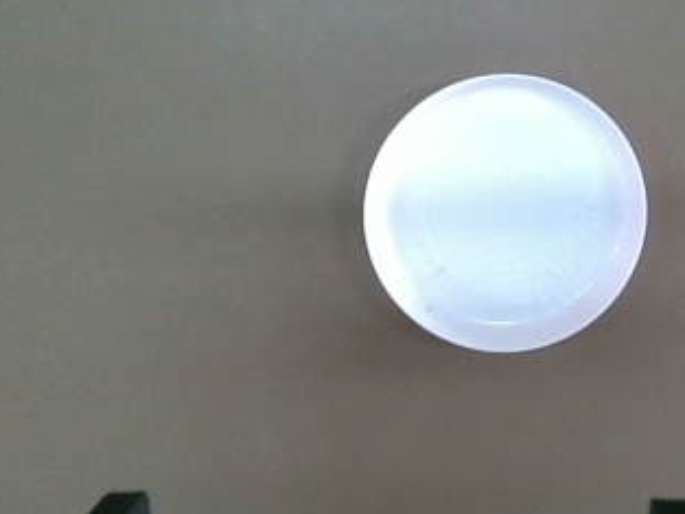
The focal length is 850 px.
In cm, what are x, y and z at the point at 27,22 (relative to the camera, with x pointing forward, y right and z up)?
(56.6, -20.0, 15.1)

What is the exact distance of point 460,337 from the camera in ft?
1.87

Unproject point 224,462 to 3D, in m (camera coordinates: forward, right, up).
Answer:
(0.623, -0.081, -0.145)

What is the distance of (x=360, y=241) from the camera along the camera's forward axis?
0.58 metres

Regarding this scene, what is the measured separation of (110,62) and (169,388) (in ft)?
0.74

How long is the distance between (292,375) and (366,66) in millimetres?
218

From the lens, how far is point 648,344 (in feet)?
1.87

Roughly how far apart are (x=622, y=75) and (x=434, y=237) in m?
0.16

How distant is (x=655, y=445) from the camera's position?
1.923ft

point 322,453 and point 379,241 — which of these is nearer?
point 379,241

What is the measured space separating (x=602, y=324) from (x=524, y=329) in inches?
2.20

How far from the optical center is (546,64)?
534 mm

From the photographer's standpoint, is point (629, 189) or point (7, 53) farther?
point (7, 53)

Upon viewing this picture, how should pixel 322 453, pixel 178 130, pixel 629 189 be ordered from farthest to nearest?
pixel 322 453
pixel 178 130
pixel 629 189

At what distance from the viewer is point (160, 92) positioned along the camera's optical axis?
56.7cm

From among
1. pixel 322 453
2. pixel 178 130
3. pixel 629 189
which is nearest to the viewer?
pixel 629 189

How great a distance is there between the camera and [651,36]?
1.713 feet

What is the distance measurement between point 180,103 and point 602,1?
0.926ft

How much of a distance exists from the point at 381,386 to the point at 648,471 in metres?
0.20

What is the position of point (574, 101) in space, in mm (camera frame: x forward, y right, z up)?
(526, 149, 100)

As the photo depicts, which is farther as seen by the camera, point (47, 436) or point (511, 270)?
point (47, 436)

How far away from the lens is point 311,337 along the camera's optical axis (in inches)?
23.43

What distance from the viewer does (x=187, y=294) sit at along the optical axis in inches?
23.51
